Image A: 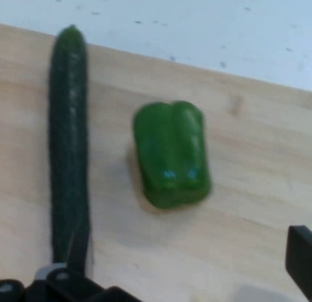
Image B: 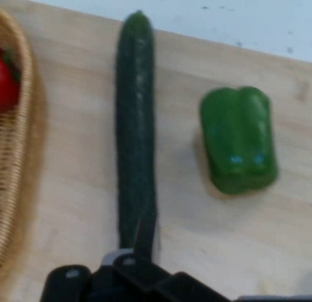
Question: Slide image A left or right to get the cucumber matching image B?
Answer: Right

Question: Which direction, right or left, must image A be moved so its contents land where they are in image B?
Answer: Right

